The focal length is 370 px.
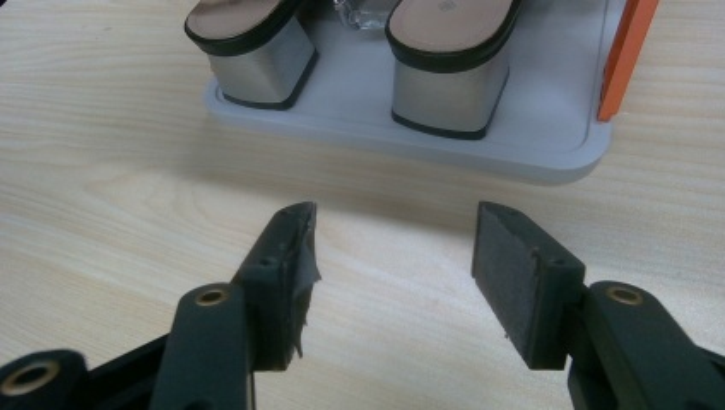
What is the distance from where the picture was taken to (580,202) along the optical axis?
16.8cm

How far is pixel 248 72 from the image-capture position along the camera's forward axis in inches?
7.96

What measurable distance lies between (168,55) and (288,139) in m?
0.151

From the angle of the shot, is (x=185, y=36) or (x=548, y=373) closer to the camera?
(x=548, y=373)

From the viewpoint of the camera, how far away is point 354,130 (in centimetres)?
20.3

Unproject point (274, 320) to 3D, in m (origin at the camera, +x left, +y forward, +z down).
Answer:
(0.017, 0.072, 0.022)

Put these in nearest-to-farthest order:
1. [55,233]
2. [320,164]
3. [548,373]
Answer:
[548,373] → [320,164] → [55,233]

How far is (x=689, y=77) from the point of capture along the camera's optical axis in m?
0.184

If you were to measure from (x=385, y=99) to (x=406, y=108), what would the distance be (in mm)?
25

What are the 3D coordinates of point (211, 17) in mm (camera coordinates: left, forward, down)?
(76, 188, -95)

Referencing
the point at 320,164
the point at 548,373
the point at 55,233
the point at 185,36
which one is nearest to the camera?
the point at 548,373

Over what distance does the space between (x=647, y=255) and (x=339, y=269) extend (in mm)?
132

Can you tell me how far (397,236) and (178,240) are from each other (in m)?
0.126

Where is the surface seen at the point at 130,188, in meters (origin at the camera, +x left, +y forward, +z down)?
(0.149, 0.239, -0.011)

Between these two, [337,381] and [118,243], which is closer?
[337,381]

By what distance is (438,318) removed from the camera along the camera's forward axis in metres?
0.161

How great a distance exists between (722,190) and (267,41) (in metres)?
0.218

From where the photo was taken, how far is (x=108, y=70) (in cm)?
30.5

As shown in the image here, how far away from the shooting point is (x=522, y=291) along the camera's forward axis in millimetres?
79

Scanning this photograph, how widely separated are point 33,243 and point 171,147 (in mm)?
106

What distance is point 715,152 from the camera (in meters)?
0.163

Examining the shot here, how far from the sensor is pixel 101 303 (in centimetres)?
20.5
